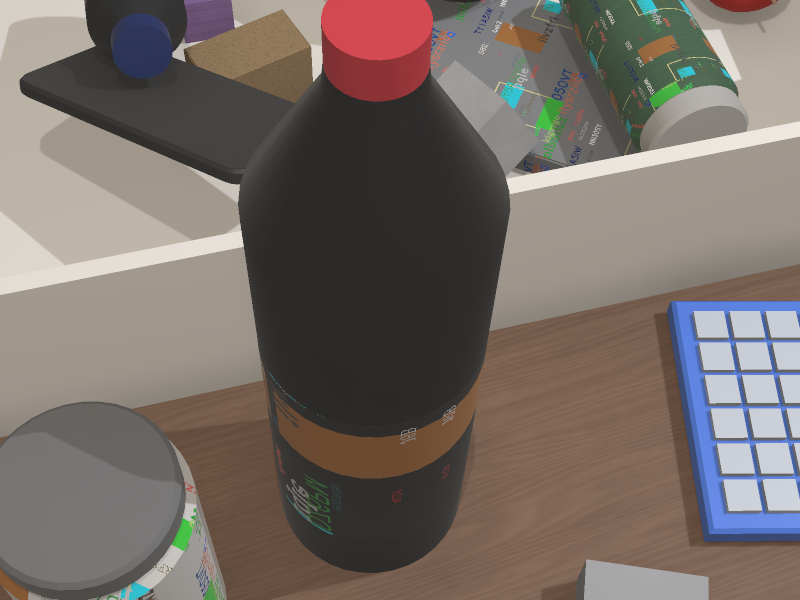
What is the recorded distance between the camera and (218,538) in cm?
56.3

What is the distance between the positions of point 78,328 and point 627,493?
0.896 feet

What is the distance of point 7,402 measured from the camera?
56.2 cm

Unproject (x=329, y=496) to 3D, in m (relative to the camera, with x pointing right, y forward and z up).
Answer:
(-0.029, 0.487, -0.081)

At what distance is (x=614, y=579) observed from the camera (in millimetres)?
528

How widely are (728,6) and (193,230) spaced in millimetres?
359

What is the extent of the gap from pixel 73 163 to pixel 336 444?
0.316m

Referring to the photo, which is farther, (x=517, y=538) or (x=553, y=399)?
(x=553, y=399)

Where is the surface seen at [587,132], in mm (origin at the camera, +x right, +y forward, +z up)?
(108, 679, 96)

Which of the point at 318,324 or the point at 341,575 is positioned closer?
the point at 318,324

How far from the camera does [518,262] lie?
57.7 cm

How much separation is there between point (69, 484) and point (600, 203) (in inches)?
10.72

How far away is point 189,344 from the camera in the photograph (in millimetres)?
562

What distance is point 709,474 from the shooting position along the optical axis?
572mm

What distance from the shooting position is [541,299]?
0.614 metres

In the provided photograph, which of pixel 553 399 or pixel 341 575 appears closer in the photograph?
pixel 341 575

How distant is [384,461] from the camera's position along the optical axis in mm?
451
